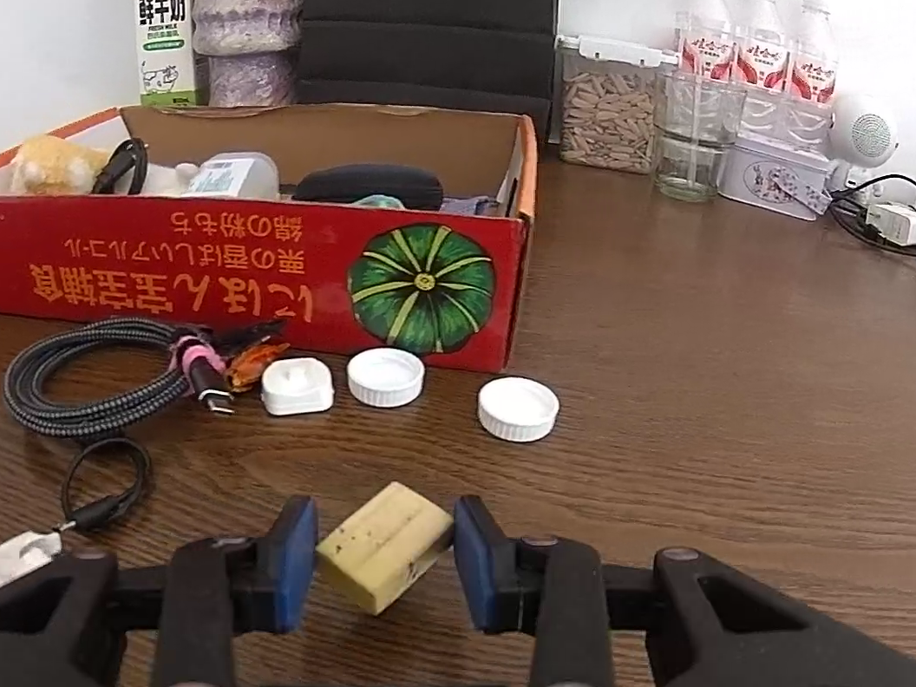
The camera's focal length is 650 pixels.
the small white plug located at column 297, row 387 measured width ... 28 mm.
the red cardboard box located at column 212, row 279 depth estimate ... 278 mm.
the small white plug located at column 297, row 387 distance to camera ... 252 mm.
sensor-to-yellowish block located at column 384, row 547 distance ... 141 mm.
